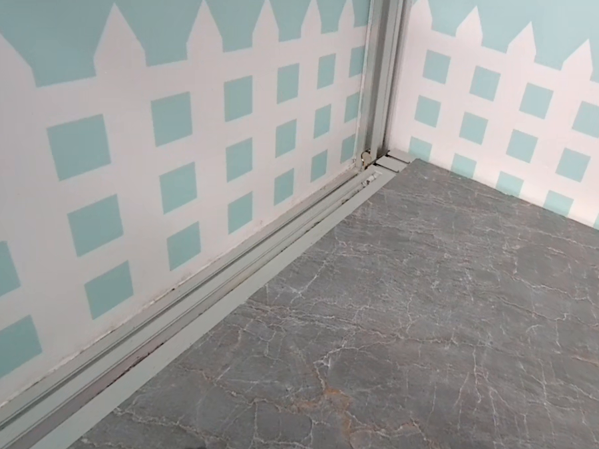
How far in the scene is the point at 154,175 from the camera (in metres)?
0.340

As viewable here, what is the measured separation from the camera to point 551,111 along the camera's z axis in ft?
1.403

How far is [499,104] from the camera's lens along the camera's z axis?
1.512 ft

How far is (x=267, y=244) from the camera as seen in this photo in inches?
15.43

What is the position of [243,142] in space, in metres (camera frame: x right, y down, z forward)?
(-0.041, -0.064, 0.400)

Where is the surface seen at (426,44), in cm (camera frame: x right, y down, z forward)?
(14.5, -19.3, 49.0)

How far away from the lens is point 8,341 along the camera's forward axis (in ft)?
0.994

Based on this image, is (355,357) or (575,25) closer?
(355,357)

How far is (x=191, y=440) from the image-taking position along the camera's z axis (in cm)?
23.9

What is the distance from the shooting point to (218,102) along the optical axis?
0.362 meters

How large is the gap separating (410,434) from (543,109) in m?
0.359

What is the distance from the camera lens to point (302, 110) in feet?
1.481

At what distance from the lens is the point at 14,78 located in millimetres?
256

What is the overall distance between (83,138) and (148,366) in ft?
0.409

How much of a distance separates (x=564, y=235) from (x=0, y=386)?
0.431 meters

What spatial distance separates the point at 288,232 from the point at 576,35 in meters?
0.332

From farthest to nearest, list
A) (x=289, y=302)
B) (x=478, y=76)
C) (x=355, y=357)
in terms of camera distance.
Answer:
(x=478, y=76) > (x=289, y=302) > (x=355, y=357)

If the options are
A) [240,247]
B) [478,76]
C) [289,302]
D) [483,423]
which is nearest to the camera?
[483,423]

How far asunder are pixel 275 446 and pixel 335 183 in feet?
1.078

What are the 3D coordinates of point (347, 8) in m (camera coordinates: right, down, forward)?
(0.051, -0.204, 0.453)

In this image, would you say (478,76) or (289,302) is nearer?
(289,302)

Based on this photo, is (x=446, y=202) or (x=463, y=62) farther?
(x=463, y=62)
